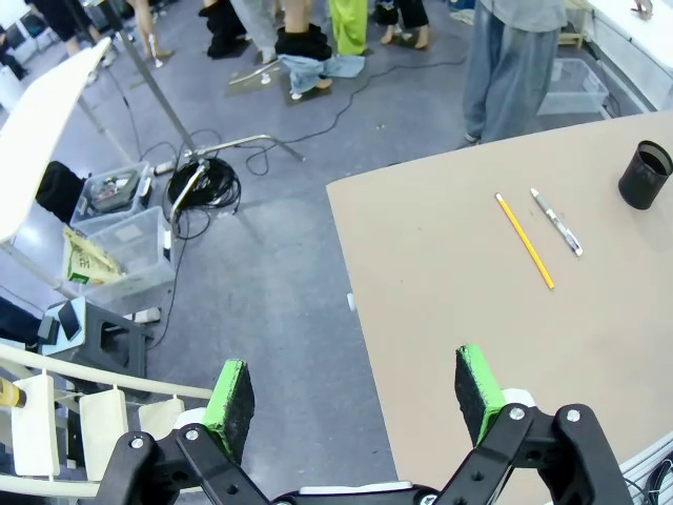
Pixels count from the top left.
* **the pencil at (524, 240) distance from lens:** 55 centimeters
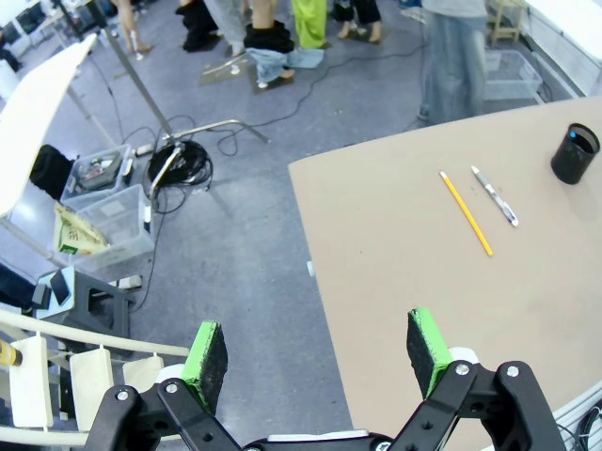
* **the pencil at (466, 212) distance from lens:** 55 centimeters
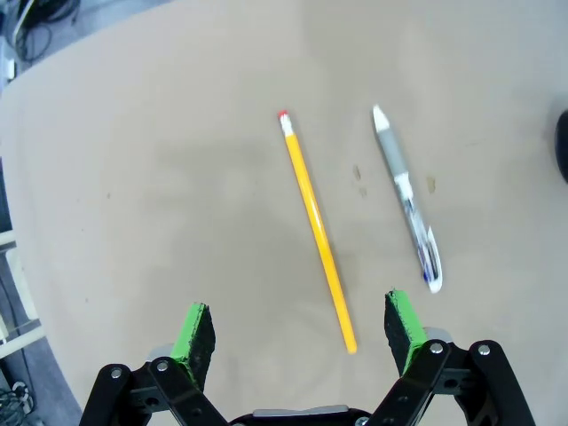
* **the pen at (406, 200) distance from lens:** 22 centimeters
